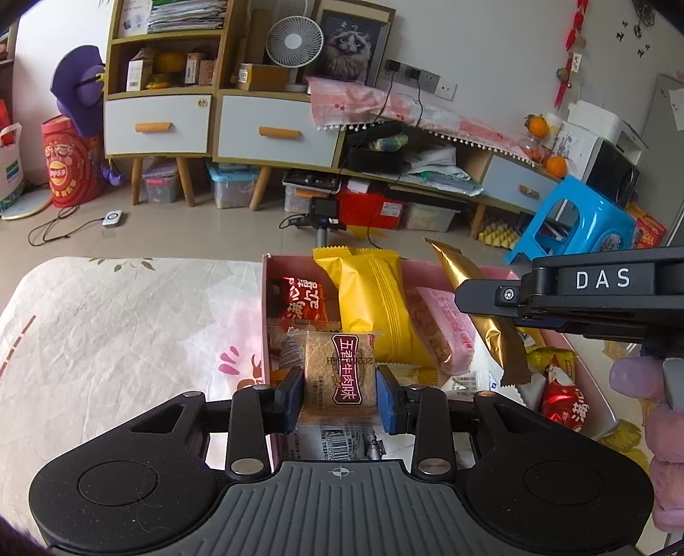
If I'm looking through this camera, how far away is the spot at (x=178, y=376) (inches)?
7.6

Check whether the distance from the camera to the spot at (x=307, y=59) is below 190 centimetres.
Yes

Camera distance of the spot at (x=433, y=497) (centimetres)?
5.0

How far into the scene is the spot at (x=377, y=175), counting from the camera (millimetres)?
979

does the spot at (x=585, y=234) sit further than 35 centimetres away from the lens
Yes

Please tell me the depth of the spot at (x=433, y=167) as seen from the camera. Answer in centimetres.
101.0

